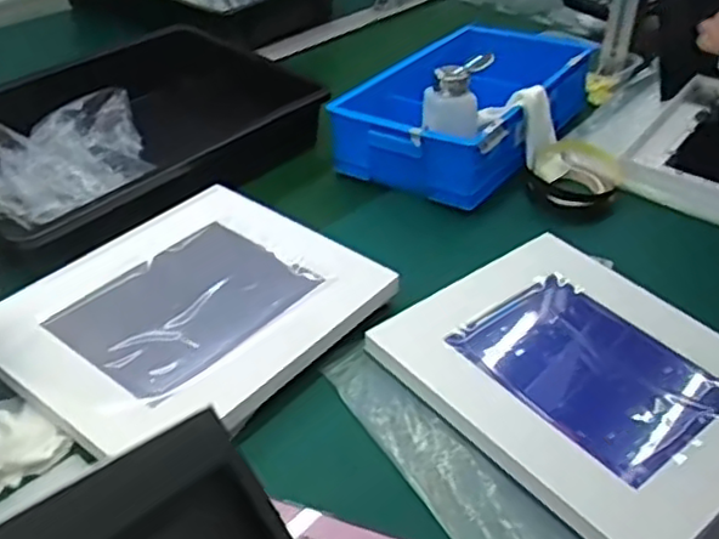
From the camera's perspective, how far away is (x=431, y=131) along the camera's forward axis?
32.82 inches

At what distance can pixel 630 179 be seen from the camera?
88.0 cm

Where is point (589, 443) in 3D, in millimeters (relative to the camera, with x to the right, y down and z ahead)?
(177, 134, 588)

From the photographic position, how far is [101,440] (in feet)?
1.887

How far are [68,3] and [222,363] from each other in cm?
97.5

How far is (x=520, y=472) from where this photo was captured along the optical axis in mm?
575

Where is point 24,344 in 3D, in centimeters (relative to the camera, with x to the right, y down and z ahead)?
(-27.5, 6.2, 64.4)

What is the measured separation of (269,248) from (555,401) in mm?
307

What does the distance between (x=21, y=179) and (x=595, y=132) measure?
26.28 inches

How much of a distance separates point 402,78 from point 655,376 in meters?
0.506

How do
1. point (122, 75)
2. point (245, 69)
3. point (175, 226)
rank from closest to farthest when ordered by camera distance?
point (175, 226) → point (245, 69) → point (122, 75)

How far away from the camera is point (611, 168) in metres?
0.888

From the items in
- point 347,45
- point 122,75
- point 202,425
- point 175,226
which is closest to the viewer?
point 202,425

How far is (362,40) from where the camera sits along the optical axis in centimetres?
142.7

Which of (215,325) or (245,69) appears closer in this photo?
(215,325)

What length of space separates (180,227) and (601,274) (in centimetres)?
42.0

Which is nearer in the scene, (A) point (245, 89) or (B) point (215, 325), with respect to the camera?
(B) point (215, 325)

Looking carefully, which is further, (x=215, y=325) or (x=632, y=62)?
(x=632, y=62)

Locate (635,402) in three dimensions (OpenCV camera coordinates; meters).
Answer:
(0.226, 0.109, 0.625)

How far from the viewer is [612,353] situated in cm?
67.3

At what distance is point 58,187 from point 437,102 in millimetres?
396

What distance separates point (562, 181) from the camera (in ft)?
2.955

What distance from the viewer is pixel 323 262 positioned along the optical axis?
72.9cm
